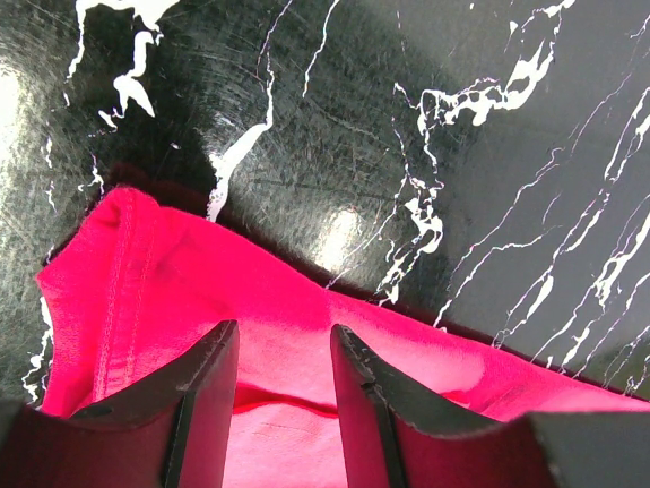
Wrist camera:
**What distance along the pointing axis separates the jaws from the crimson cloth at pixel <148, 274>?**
0.7 centimeters.

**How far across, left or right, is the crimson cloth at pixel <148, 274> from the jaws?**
4.2 centimeters left.

